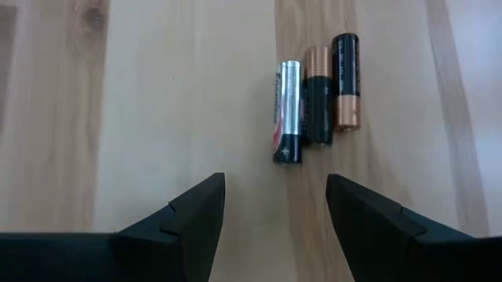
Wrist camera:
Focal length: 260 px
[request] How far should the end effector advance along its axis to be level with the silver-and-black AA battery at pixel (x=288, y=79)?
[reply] 23 millimeters.
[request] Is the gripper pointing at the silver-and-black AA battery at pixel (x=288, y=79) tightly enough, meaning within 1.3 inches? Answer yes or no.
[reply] No.
